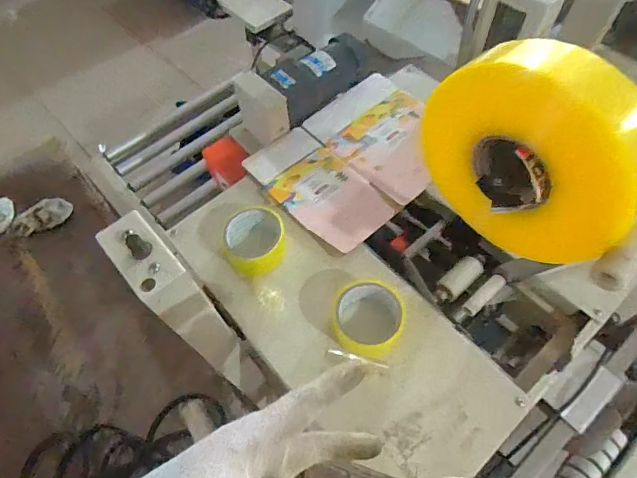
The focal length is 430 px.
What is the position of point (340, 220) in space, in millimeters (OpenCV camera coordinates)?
(34, -29, 667)

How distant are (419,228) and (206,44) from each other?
1893 mm

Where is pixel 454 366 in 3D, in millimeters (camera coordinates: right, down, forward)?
(177, 166, 562)

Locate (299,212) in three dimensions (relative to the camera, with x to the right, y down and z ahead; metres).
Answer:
(-0.030, -0.041, 0.672)

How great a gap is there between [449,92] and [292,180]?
33.3cm

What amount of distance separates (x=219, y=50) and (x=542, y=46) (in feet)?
6.764

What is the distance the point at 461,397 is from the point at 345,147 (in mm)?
428

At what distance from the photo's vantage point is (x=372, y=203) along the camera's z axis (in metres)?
0.680

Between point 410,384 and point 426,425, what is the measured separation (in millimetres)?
51

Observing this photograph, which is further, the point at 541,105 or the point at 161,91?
the point at 161,91

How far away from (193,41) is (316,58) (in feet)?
5.385

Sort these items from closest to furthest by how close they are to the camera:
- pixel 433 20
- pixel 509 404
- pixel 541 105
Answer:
pixel 541 105, pixel 509 404, pixel 433 20

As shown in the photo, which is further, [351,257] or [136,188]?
[136,188]

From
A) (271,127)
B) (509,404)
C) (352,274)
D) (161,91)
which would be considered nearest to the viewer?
(509,404)

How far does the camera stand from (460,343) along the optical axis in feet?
1.895

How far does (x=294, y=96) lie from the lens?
74.7 centimetres

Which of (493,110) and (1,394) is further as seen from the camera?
(1,394)

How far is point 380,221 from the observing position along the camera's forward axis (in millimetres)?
663

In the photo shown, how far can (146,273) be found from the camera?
0.428m

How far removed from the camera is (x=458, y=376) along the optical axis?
1.821 ft

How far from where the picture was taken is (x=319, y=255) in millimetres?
641

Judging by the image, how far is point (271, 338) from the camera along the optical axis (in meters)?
0.599

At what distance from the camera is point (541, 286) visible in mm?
576
